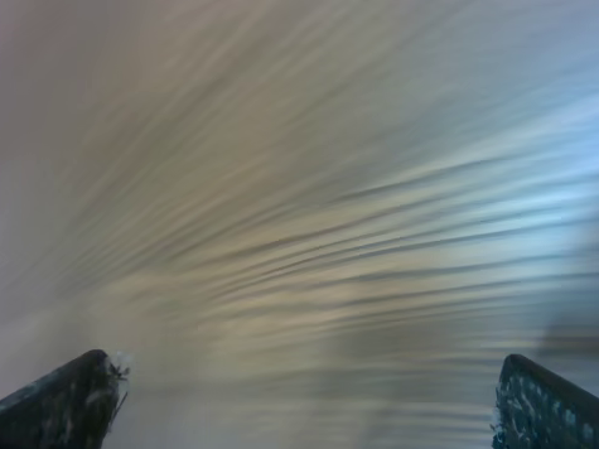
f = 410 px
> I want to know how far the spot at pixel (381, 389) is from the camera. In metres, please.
about 0.166 m
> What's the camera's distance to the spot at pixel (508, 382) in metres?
about 0.090 m
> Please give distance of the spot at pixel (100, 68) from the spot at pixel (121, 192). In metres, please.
about 0.103 m
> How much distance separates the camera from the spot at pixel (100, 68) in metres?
about 0.317 m
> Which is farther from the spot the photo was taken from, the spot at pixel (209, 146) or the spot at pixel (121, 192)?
the spot at pixel (121, 192)
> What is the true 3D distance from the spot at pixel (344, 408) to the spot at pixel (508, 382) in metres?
about 0.101 m
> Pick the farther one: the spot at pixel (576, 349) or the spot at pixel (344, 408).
the spot at pixel (344, 408)
